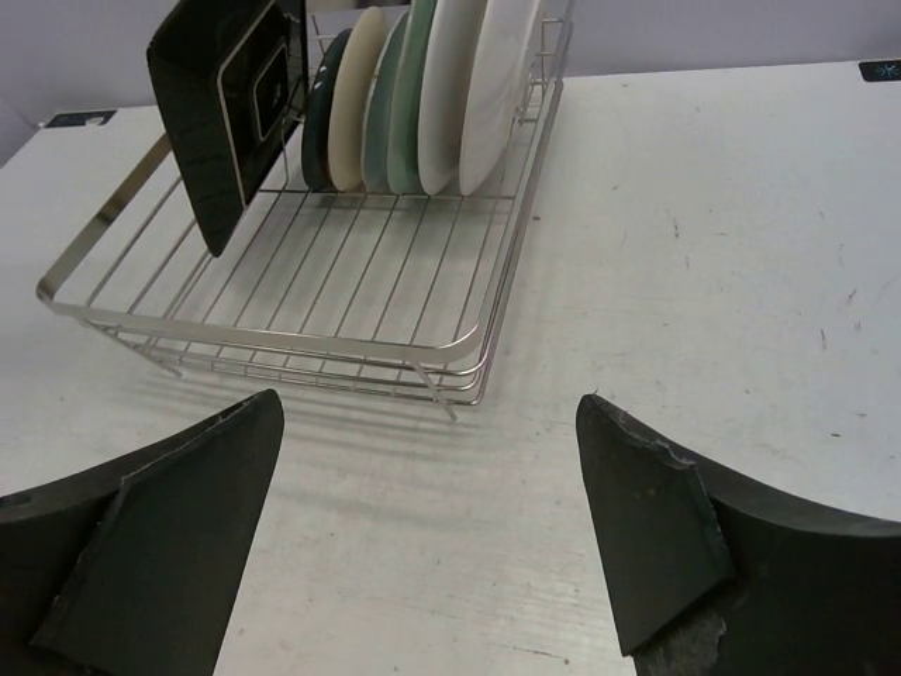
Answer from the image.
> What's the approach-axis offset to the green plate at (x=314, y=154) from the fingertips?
approx. 32.1 cm
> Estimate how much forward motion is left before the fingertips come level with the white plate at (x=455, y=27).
approx. 27.9 cm
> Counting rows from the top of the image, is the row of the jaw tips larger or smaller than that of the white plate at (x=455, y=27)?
larger
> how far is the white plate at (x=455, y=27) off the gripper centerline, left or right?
right by 0.7 cm
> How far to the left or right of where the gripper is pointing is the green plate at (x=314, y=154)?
left by 10.7 cm
